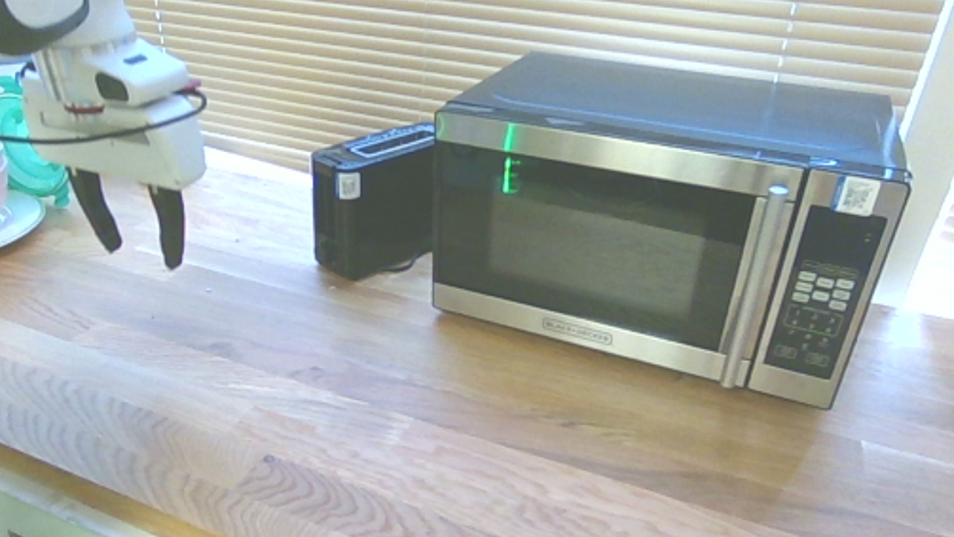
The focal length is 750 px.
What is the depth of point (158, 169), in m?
0.66
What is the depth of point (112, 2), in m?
0.62
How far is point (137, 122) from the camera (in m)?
0.64
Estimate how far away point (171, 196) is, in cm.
69.6
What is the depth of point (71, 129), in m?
0.69
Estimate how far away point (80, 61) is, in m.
0.62
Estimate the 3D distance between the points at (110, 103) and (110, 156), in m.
0.06
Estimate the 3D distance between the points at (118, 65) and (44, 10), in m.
0.08
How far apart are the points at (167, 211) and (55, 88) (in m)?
0.14
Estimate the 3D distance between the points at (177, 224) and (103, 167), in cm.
8.3
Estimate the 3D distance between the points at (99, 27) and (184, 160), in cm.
12.4
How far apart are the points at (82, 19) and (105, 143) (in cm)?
12.6
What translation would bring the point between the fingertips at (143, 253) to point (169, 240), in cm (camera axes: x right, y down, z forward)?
4.2, -1.1, -4.3
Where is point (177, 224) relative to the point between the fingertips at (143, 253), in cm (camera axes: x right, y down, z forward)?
4.8, -2.5, -4.1
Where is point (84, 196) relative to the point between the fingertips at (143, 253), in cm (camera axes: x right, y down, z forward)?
-5.1, -5.6, -1.9
